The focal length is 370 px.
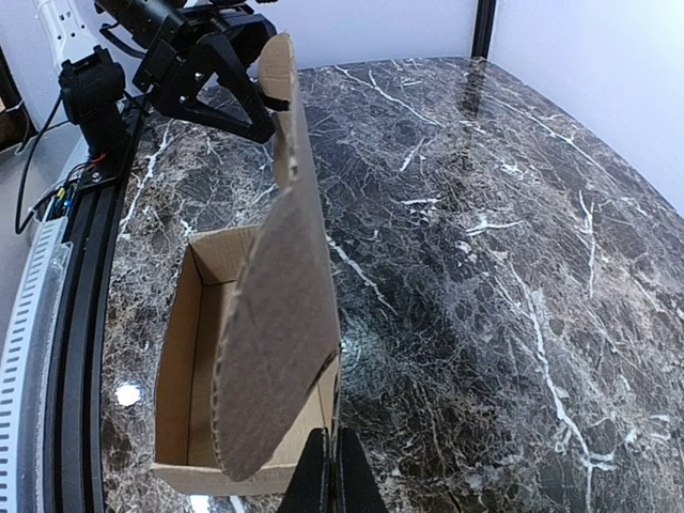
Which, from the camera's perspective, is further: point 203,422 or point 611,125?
point 611,125

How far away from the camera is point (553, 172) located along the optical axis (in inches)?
15.73

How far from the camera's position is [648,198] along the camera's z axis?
370 mm

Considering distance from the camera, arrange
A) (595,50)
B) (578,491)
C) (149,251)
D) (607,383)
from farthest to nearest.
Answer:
(595,50), (149,251), (607,383), (578,491)

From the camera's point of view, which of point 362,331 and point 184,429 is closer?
point 184,429

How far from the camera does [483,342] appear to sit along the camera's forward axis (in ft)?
0.846

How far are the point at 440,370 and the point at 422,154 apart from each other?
10.68 inches

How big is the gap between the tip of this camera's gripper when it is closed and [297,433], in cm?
13.2

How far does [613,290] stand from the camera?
28.0 cm

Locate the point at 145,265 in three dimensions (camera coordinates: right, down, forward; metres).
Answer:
(-0.176, 0.008, 0.318)

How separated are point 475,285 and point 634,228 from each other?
251 mm

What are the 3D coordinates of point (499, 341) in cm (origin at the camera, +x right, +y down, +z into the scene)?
(12.9, 6.5, 25.7)

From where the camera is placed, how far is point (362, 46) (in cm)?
67.0

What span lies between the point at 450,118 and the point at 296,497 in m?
0.522

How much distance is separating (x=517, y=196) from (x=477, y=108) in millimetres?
218

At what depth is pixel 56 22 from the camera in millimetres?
297

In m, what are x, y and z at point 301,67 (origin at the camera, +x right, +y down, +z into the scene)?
(-0.059, -0.380, 0.666)

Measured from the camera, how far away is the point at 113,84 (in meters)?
0.379

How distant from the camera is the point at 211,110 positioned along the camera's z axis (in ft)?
0.739

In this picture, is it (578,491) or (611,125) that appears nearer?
(578,491)

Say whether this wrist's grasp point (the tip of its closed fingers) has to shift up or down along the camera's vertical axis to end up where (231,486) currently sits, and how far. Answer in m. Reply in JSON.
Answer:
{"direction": "down", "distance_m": 0.077}

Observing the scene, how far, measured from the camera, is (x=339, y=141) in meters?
0.442

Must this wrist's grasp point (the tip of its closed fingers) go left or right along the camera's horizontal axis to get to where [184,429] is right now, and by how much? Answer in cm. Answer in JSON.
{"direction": "left", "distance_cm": 9.5}

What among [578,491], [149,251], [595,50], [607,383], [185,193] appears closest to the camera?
[578,491]

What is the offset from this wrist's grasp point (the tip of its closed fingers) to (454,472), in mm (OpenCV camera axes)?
(78, 85, 103)

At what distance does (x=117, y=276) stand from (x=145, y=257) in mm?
35

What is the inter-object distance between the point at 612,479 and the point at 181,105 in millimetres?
400
